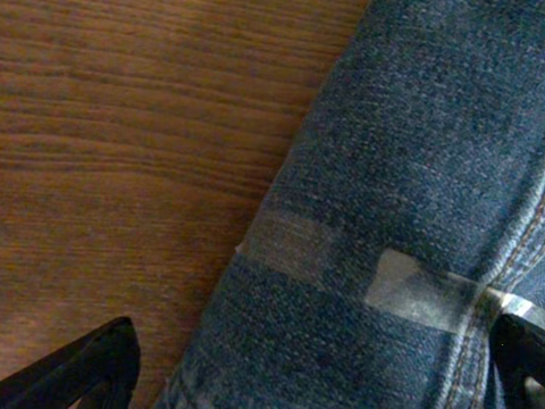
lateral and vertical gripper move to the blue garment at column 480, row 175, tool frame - 5 cm right / 3 cm up
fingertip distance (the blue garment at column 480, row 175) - 6 cm
